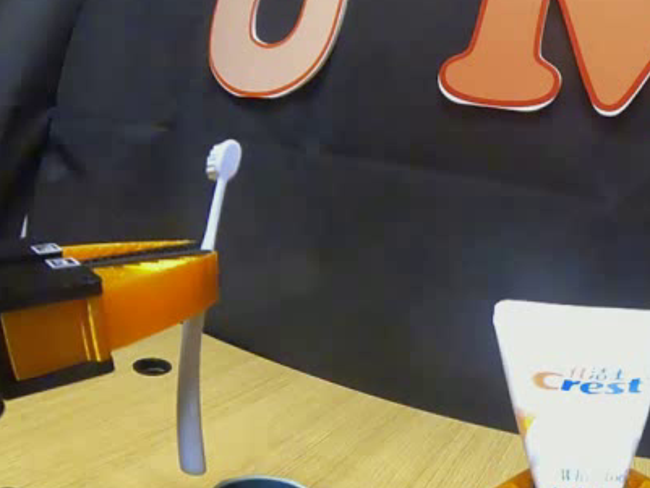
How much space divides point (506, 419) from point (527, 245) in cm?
22.5

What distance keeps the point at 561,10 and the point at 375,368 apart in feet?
1.574

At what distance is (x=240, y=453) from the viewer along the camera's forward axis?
18.73 inches

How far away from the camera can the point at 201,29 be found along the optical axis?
27.82 inches

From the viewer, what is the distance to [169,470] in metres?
0.429

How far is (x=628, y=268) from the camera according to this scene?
39.7cm

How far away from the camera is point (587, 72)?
38.2 cm

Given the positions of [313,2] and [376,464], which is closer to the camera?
[376,464]

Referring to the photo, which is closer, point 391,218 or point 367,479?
point 367,479

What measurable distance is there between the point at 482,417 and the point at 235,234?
1.332 feet

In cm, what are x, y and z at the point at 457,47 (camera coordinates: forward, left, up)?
(45.8, -11.3, 21.4)

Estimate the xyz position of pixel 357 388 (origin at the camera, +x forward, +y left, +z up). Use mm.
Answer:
(629, -31, -200)

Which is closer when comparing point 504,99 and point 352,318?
point 504,99

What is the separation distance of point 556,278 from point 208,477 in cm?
39.1

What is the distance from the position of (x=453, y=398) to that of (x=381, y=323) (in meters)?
0.123

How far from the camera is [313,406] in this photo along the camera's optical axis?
58.8 centimetres

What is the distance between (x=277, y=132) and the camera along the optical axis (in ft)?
2.037

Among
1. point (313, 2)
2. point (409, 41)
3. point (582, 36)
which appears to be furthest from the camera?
point (313, 2)

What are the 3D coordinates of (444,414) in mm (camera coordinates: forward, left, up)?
(560, -125, -222)

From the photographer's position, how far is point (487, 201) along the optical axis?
469mm

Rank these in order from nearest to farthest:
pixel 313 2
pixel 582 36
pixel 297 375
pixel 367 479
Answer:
pixel 582 36, pixel 367 479, pixel 313 2, pixel 297 375

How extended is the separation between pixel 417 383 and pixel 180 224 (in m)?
0.442

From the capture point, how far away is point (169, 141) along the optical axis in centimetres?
77.3
